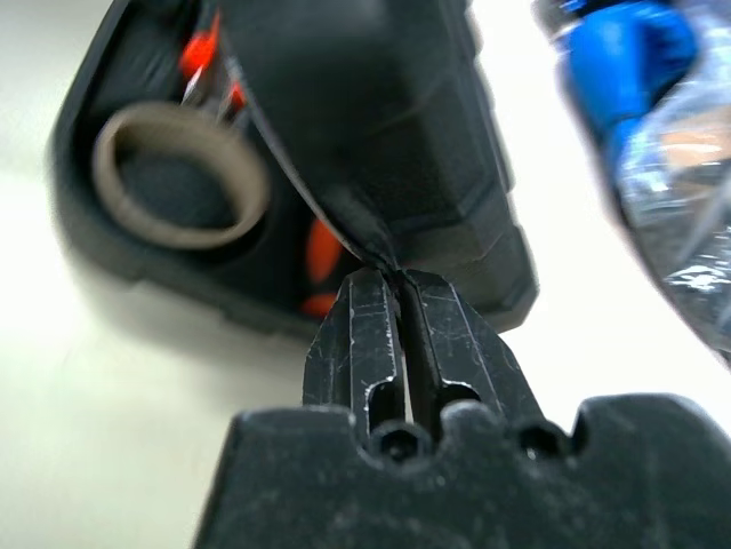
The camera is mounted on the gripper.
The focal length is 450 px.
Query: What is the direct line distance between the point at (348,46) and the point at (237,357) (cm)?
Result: 10 cm
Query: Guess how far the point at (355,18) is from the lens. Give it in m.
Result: About 0.07 m.
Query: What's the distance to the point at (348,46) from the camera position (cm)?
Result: 7 cm, roughly.
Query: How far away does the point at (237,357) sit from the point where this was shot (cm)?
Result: The depth is 14 cm.
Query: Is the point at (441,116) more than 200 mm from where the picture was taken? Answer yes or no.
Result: No
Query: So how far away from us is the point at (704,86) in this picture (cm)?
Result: Depth: 35 cm.
